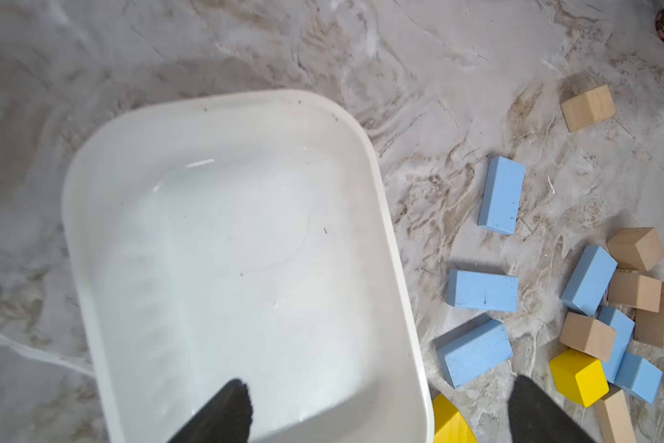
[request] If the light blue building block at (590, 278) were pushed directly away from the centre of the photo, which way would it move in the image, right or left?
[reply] right
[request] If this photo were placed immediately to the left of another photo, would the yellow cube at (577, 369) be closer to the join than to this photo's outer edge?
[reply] yes
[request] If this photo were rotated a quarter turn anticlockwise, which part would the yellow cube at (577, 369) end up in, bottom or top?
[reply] top
